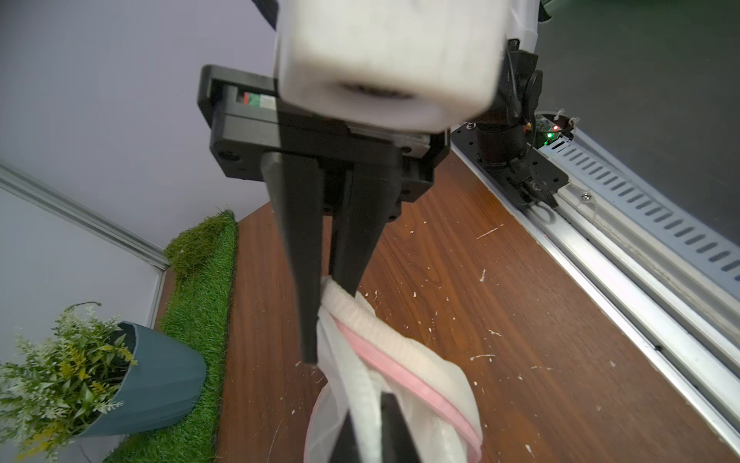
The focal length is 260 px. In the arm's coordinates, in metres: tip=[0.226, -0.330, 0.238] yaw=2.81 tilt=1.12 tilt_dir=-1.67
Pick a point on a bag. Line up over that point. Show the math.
Bag: at (400, 361)
Going straight down, the gripper lands at: (370, 399)
Error right in the image ~ 0.012 m
Error up in the image ~ 0.012 m
Image right, in the arm's axes = (cos(yaw), sin(yaw)) = (cos(2.81), sin(2.81)) = (-0.946, 0.326)
Image up, in the arm's axes = (-sin(yaw), cos(yaw)) = (-0.326, -0.946)
Move = error right * image right + error up * image up = 0.012 * (-0.946, 0.326) + 0.012 * (-0.326, -0.946) = (-0.015, -0.007) m
Target = tip + move = (0.226, -0.330) + (-0.015, -0.007) = (0.211, -0.337) m
Length of the move = sqrt((-0.015)**2 + (-0.007)**2) = 0.017 m
Lined up before moving (within 0.02 m)? 0.017 < 0.02, so yes
